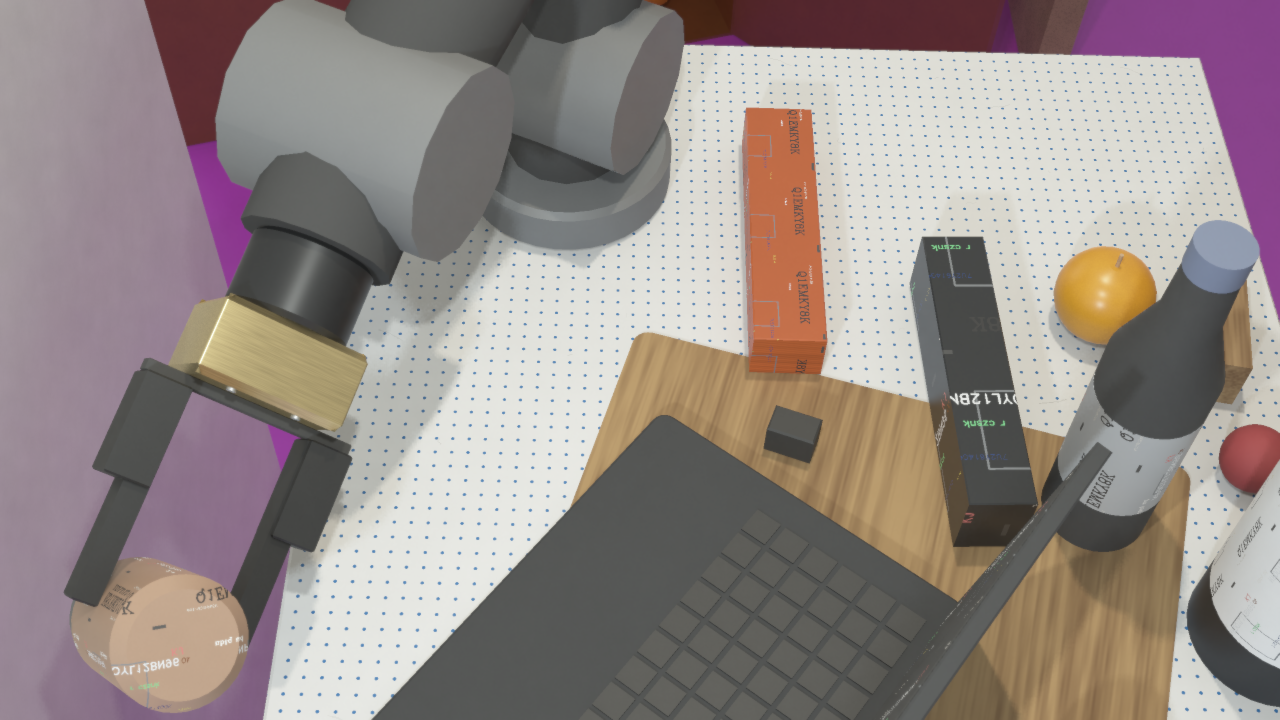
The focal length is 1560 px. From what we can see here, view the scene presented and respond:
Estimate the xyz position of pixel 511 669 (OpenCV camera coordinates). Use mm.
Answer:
(-67, 162, 814)

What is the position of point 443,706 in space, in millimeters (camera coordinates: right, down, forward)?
(-101, 178, 800)

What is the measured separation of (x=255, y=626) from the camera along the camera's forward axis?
751 mm

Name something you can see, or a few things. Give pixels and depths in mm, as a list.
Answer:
- jar (163, 635): 683 mm
- ball (1249, 456): 882 mm

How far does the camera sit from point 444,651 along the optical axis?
81.9 centimetres

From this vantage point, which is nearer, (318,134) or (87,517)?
(318,134)

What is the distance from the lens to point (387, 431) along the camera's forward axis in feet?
3.006

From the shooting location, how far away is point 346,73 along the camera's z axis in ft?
2.456

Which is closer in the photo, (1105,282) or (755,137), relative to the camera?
(1105,282)

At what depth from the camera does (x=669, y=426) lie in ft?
2.978

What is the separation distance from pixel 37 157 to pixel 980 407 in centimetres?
56.4

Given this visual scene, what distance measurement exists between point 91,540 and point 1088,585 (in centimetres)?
52.6

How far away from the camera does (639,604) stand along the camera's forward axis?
0.838 meters

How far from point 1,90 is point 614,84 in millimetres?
339

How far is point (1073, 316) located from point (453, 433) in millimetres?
380

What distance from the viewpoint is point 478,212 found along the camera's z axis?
32.42 inches

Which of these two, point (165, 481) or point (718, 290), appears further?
point (165, 481)

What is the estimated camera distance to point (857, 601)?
2.767 ft
